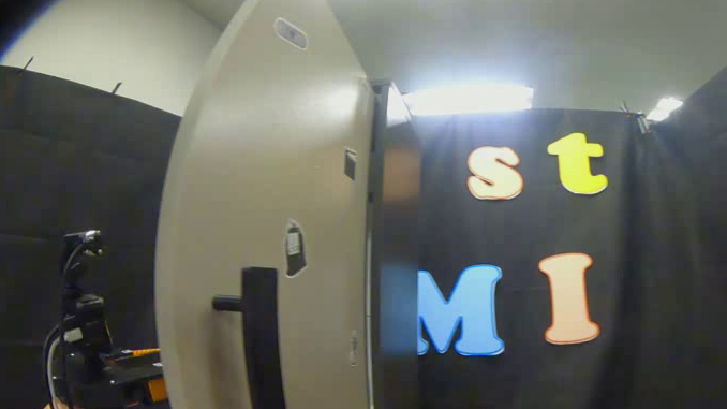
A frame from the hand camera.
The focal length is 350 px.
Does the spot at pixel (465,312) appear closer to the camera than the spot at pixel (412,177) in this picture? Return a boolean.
False
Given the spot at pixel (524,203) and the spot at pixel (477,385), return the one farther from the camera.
That would be the spot at pixel (524,203).
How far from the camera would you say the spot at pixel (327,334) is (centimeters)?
Maybe 32 centimeters.
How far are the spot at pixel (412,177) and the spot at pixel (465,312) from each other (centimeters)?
49 centimeters
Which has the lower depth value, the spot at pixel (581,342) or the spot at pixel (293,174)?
The spot at pixel (293,174) is closer.
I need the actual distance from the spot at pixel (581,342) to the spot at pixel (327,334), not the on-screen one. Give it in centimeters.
It comes to 81 centimeters.
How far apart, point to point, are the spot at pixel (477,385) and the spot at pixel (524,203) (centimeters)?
Somewhere around 66 centimeters.
